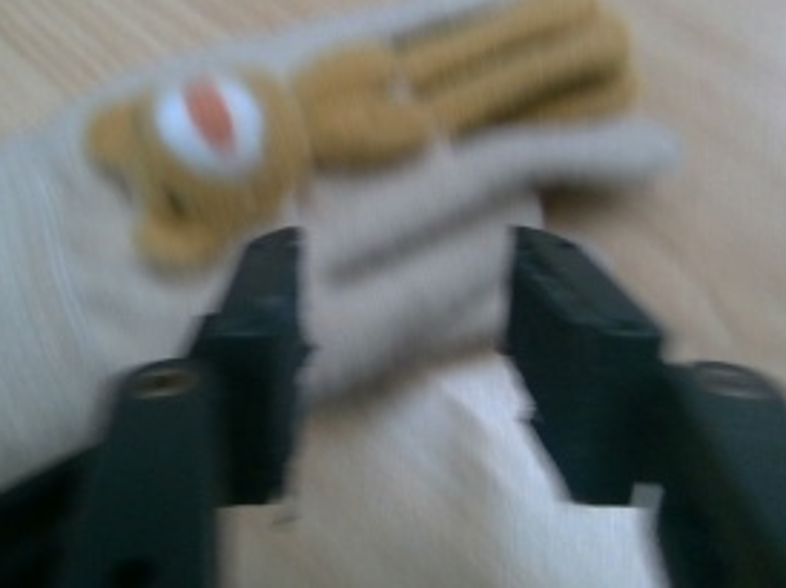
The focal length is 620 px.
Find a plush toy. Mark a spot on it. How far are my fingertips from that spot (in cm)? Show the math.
Where the fingertips would meet: pixel (400, 291), depth ≈ 11.2 cm
Plush toy: pixel (216, 141), depth ≈ 16.1 cm
Forward = object depth - fingertip depth = 16.1 - 11.2 = 4.9 cm
Right of the fingertips ≈ -4.4 cm
Down from the fingertips ≈ -3.5 cm
Distance = sqrt(forward^2 + right^2 + down^2) = sqrt(4.9^2 + (-4.4)^2 + (-3.5)^2) = 7.5 cm
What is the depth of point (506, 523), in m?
0.134
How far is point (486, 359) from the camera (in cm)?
15.1
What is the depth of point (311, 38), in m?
0.199
